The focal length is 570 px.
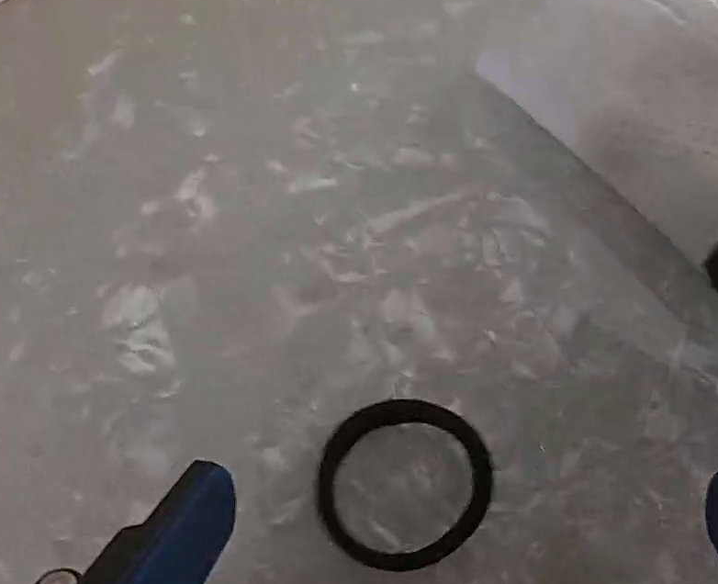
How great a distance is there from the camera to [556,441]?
0.157 meters

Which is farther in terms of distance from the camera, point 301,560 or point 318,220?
point 318,220

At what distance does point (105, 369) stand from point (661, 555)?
184 millimetres

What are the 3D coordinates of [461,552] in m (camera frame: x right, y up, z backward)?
(0.027, -0.073, -0.145)

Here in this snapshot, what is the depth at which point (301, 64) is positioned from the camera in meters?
0.223

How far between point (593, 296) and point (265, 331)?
10.7cm

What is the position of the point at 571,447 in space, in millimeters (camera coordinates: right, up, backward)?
(63, -47, -156)

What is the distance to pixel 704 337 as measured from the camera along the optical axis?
0.167 m

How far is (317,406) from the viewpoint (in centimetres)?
16.4

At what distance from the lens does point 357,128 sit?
0.207 m

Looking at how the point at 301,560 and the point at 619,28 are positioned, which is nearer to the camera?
the point at 301,560

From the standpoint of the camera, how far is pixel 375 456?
157 mm

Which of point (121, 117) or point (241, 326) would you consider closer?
point (241, 326)

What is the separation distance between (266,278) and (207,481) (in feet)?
0.294

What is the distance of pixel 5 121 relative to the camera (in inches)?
8.60

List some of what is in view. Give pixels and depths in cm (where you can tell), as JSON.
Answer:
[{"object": "black ring", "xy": [405, 485]}, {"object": "table", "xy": [91, 237], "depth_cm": 19.0}]

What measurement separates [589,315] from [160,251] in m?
0.147

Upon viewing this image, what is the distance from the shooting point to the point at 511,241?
0.607 ft
